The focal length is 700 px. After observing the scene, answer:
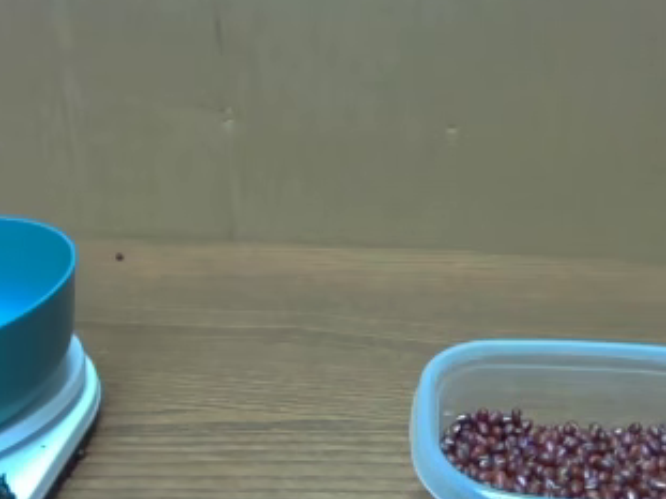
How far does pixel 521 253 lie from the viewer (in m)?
0.616

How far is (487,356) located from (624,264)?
0.315m

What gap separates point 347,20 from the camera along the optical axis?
560 mm

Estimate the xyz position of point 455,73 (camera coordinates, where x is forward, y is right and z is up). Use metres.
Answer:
(0.564, 0.099, 0.142)

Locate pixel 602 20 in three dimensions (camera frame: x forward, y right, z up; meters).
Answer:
(0.532, 0.209, 0.177)

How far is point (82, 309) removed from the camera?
0.534 m

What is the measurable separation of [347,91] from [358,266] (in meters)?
0.147

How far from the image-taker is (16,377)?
1.089 feet

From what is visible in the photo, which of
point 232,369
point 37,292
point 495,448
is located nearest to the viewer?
point 495,448

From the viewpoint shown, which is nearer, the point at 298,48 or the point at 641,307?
the point at 641,307

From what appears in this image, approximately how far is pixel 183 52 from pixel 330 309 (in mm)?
250

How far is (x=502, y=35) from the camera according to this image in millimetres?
548

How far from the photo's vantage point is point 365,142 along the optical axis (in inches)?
23.52

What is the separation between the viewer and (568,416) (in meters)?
0.345

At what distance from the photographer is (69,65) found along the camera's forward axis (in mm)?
606

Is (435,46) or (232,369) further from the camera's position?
(435,46)

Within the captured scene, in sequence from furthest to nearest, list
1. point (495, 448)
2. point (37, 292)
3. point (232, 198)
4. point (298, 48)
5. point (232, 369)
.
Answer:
point (232, 198), point (298, 48), point (232, 369), point (37, 292), point (495, 448)

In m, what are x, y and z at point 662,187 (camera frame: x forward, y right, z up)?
(0.577, 0.279, 0.052)

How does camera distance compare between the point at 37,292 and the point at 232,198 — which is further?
the point at 232,198

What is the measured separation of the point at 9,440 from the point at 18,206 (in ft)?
1.238

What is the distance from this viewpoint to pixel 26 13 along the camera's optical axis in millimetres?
594

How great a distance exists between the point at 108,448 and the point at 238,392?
0.274 feet

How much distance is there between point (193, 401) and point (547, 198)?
0.346m
